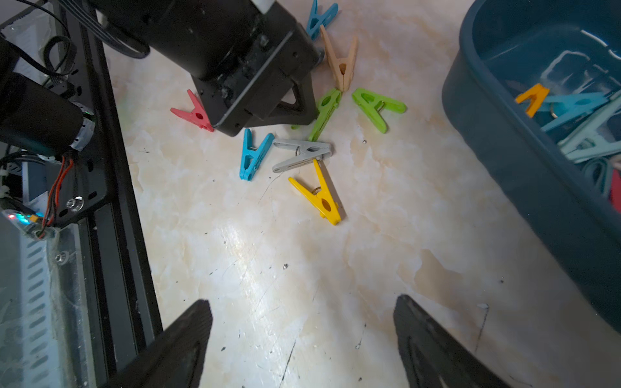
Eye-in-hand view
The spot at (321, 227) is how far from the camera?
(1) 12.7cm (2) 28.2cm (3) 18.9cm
(3)

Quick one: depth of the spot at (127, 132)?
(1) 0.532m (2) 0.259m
(2)

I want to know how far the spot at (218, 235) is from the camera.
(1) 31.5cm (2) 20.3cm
(2)

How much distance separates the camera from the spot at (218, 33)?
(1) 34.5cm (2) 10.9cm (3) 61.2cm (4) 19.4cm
(2)

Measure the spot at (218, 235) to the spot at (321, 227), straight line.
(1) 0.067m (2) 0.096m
(2)

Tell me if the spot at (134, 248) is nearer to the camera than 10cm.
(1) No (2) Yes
(1)

